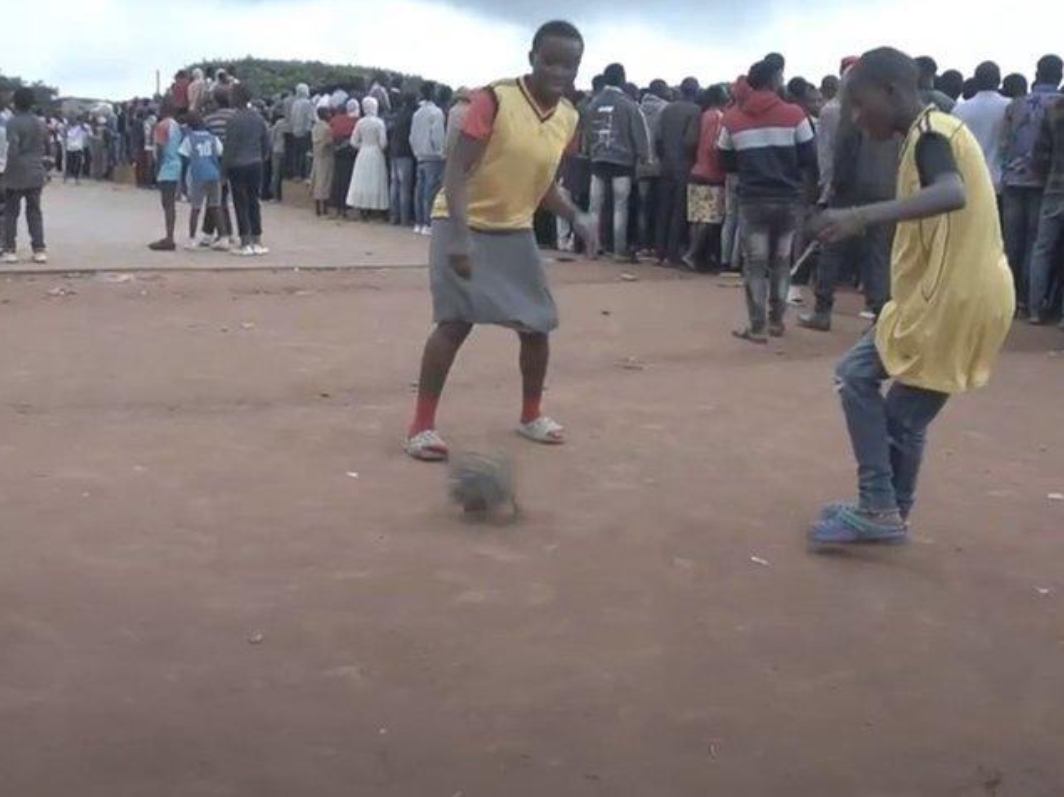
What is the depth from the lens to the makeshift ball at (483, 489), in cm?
471.5
